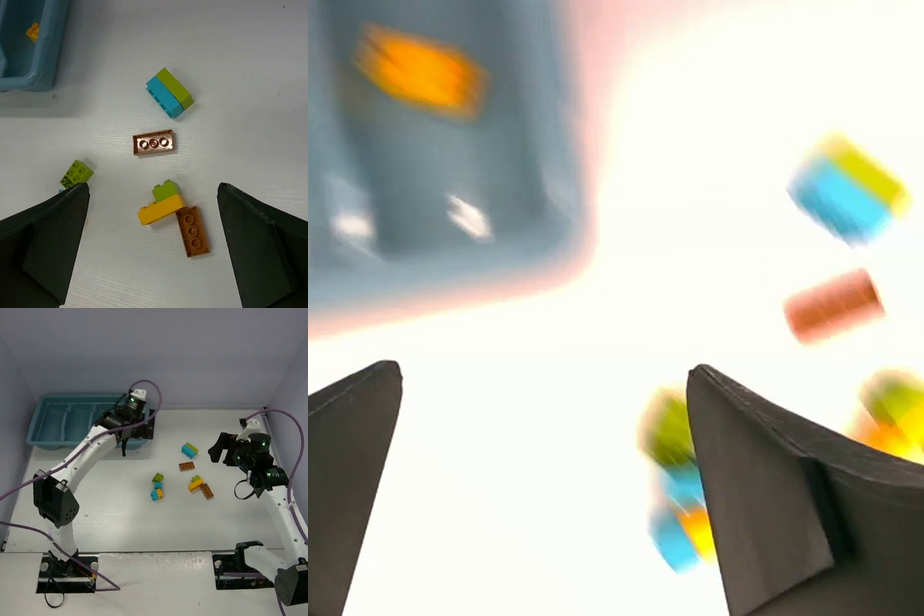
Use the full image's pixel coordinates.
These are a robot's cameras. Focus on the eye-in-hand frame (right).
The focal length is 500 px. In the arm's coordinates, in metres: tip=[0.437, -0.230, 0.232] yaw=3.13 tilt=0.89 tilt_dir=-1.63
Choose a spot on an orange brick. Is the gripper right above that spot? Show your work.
Orange brick: at (414, 72)
Spot straight below the gripper: (533, 342)
Error right in the picture ~ -0.078 m
Error up in the picture ~ 0.174 m
Picture right, in the arm's axes = (cos(yaw), sin(yaw)) = (cos(3.13), sin(3.13)) = (-1.000, 0.012)
Picture up, in the arm's axes = (-sin(yaw), cos(yaw)) = (-0.012, -1.000)
Move = error right * picture right + error up * picture up = -0.078 * (-1.000, 0.012) + 0.174 * (-0.012, -1.000) = (0.076, -0.175) m
Target = tip + move = (0.437, -0.230) + (0.076, -0.175) = (0.513, -0.405) m
Length of the move = sqrt(0.076**2 + (-0.175)**2) = 0.191 m
Lined up (within 0.02 m)? 0.191 >= 0.02, so no
